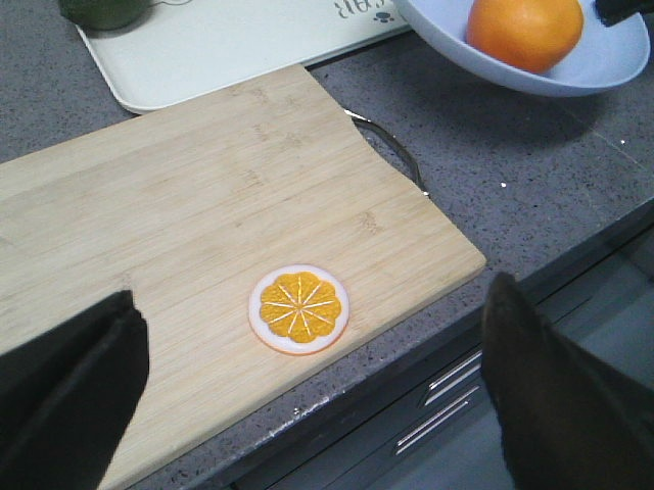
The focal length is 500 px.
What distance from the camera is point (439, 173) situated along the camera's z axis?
0.381 m

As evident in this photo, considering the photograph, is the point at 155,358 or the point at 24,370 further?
the point at 155,358

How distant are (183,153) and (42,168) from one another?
0.094m

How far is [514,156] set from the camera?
0.394 metres

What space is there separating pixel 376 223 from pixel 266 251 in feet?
0.246

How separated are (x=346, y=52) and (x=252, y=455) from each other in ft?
1.159

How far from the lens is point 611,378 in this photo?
0.075m

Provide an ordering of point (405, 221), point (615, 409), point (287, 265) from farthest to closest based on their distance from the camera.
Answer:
point (405, 221)
point (287, 265)
point (615, 409)

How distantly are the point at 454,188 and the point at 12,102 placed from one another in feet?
1.182

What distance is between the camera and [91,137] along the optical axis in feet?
1.205

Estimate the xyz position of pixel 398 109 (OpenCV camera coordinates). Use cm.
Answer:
(5.9, -9.5, 42.4)

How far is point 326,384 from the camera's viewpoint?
0.279 m

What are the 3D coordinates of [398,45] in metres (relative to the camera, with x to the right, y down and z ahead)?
(0.067, -0.169, 0.480)

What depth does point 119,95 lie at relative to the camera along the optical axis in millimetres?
404

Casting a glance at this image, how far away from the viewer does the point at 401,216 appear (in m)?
0.334

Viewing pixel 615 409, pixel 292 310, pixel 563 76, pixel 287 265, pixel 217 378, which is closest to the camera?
pixel 615 409

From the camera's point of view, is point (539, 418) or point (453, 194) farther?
point (453, 194)

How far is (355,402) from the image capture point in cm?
31.4

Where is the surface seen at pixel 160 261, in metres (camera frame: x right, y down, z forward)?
(-0.102, 0.024, 0.306)

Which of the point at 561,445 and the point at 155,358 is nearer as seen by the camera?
the point at 561,445

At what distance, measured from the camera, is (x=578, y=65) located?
1.333ft

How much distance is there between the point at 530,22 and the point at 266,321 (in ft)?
0.884

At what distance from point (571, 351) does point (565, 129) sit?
0.380 metres
